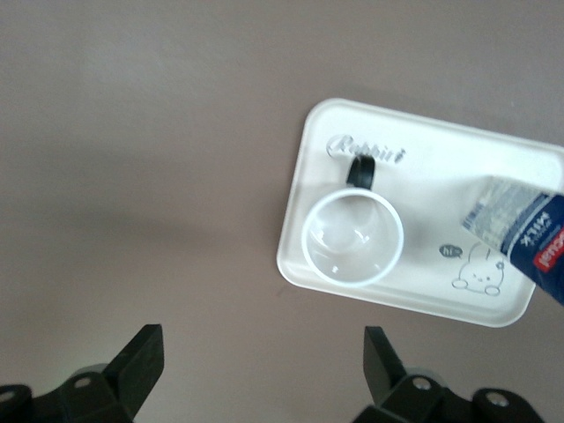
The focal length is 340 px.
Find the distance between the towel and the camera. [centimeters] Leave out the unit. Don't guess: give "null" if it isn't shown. null
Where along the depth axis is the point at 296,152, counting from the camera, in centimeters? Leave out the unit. 39.3
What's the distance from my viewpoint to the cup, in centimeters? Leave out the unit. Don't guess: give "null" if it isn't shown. 40.7
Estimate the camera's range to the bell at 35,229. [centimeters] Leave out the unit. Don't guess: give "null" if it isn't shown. null
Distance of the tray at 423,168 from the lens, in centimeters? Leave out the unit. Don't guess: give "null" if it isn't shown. 38.8
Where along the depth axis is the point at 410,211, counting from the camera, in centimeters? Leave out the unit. 39.9
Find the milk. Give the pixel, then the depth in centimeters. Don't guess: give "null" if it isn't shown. 529,233, 28.3 centimetres
